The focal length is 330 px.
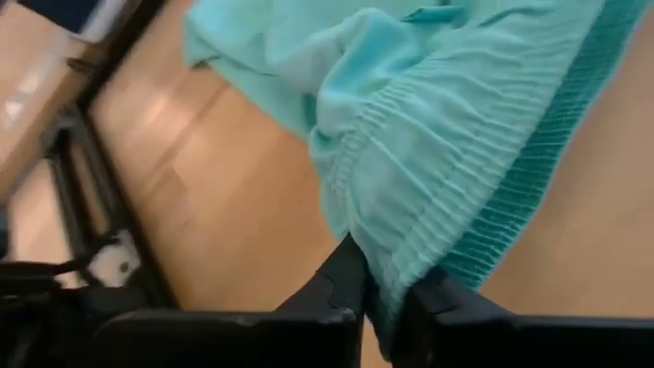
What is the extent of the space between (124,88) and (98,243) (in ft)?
0.768

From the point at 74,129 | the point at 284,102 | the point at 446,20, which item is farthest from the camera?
the point at 74,129

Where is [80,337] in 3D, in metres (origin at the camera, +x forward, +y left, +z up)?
(0.194, 0.148, -0.089)

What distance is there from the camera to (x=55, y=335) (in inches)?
7.43

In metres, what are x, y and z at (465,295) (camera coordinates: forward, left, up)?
(0.063, -0.026, -0.021)

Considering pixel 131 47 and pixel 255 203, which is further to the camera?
pixel 131 47

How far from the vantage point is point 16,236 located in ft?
1.472

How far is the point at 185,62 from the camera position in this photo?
36.9 centimetres

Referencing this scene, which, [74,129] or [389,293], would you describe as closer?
[389,293]

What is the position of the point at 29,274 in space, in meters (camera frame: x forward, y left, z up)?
(0.174, 0.160, -0.046)

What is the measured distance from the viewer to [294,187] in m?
0.244

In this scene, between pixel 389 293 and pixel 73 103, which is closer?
pixel 389 293

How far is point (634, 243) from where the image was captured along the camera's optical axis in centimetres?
14.3

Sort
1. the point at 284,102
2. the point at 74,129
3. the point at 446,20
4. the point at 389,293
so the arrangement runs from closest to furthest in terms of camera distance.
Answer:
the point at 389,293 → the point at 446,20 → the point at 284,102 → the point at 74,129

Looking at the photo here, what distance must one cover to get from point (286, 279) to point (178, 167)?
174mm

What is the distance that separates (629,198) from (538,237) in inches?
1.62

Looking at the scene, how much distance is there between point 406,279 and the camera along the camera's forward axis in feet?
0.231

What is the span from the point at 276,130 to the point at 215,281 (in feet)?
0.422

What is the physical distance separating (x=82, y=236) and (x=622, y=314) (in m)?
0.422

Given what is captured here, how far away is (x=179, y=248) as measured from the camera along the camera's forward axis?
0.284 metres

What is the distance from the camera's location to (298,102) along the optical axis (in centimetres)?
25.7

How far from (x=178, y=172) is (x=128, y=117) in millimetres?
149

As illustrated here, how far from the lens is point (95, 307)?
0.206m
